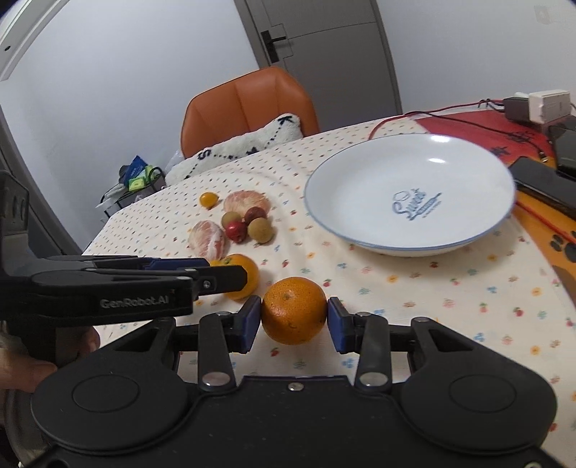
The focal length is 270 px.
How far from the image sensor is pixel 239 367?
6.94 inches

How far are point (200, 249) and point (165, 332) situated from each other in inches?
8.64

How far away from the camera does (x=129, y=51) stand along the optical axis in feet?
4.309

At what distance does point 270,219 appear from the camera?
308mm

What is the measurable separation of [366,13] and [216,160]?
1.496 meters

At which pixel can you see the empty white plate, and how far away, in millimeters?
(323, 202), 262 millimeters

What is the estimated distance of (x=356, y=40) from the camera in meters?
1.393

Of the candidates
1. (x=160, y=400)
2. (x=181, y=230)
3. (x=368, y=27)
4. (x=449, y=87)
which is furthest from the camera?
(x=368, y=27)

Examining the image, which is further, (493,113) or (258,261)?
(493,113)

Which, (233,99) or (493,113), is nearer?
(493,113)

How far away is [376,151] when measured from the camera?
308mm

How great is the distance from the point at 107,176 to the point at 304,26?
2007 millimetres

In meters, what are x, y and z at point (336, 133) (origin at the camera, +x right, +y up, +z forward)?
(0.078, 0.202, 0.488)

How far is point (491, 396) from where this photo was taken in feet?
0.133

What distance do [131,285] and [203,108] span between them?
920mm

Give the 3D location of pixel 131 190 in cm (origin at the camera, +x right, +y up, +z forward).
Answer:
(-126.6, 36.3, 176.1)

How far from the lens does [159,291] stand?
0.113m

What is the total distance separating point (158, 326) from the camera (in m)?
0.081
